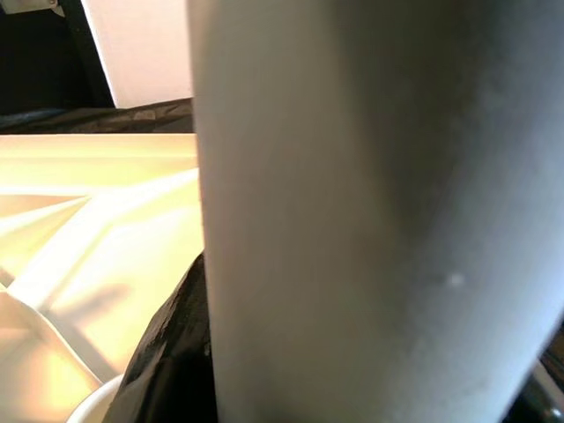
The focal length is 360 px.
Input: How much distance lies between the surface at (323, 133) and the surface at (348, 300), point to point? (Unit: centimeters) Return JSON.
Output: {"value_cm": 2.6}
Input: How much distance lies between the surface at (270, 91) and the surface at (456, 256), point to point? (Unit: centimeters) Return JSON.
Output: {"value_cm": 3.7}
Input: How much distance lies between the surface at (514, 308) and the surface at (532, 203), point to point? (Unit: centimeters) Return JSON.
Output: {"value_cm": 1.9}
